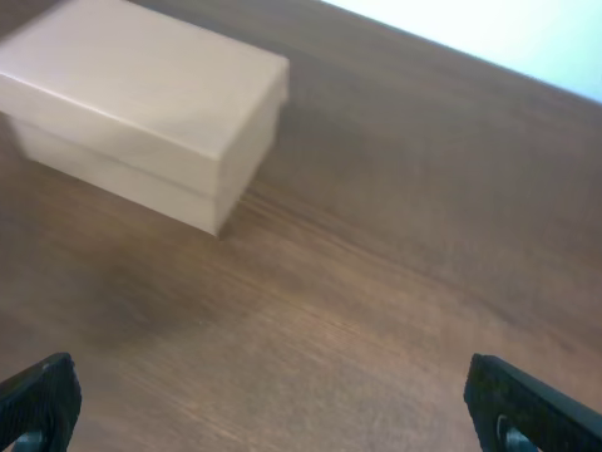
In 3D, how far are the fingertips from the box at pixel (142, 99)? In inches, please.
10.0
